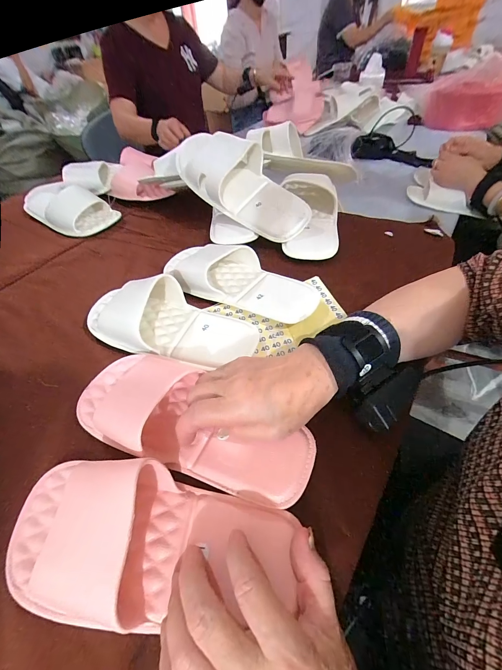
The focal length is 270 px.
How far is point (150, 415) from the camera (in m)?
0.225
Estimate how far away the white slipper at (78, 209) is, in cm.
58.2
